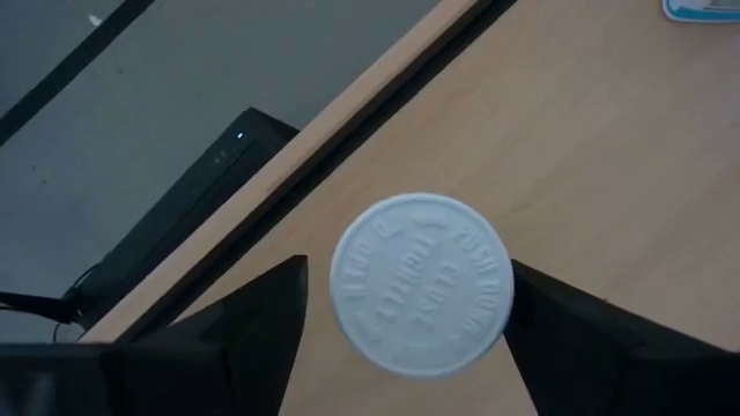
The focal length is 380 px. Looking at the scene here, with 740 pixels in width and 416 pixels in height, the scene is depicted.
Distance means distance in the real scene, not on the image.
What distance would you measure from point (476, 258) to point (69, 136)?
147.3 centimetres

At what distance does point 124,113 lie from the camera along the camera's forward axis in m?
1.149

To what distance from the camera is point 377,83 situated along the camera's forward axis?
0.632ft

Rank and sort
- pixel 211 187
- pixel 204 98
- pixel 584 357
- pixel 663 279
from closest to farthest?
pixel 584 357 → pixel 663 279 → pixel 211 187 → pixel 204 98

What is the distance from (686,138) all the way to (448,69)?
11.4 centimetres

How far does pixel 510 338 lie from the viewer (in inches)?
3.85

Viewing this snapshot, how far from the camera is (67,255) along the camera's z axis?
3.732ft

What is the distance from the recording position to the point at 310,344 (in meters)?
0.176

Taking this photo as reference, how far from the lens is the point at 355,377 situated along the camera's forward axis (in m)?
0.174

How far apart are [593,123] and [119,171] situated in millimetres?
1308

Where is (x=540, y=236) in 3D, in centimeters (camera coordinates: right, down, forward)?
(7.8, 1.1, 17.2)

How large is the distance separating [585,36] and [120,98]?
1344mm

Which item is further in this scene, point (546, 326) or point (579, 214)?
point (579, 214)

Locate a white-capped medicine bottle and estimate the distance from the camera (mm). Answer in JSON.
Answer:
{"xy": [422, 283], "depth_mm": 80}

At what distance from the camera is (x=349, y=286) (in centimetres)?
8.1

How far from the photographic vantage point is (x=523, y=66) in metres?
0.178

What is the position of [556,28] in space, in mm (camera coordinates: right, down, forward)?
(88, -88, 178)

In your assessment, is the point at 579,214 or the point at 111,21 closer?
the point at 579,214
